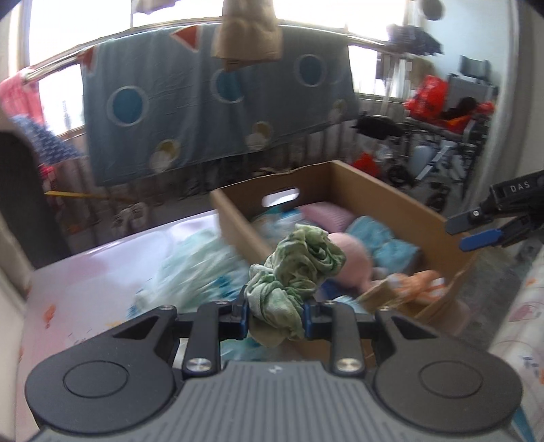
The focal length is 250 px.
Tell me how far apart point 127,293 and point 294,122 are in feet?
4.646

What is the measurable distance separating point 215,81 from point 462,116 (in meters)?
1.449

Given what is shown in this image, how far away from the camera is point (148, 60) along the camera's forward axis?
962 mm

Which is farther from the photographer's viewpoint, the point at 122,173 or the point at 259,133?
the point at 259,133

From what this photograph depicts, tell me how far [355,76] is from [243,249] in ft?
5.589

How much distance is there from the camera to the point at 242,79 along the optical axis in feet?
4.010

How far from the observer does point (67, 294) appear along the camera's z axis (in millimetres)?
384

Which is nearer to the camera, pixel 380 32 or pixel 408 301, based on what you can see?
pixel 408 301

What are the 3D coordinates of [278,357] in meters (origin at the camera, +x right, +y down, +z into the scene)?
(0.003, 0.154, 0.281)

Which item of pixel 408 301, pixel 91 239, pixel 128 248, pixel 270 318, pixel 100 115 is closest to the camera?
pixel 270 318

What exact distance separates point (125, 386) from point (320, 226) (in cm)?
49.0

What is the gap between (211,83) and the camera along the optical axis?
1.178 m

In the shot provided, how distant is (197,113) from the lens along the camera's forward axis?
1.244 m

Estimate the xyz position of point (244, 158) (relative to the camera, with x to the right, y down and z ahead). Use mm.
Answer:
(-204, -469, 1575)

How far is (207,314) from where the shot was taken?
9.3 cm

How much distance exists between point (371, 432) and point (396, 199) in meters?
0.461

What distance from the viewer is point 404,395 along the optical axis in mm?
45

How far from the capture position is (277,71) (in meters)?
1.266

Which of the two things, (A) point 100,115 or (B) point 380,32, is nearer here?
(A) point 100,115

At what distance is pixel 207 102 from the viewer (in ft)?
4.030

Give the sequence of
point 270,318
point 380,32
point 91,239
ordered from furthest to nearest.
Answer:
point 380,32 → point 91,239 → point 270,318

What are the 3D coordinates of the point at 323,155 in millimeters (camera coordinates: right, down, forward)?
(354, -559, 1791)

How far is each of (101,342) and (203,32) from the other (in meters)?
1.469
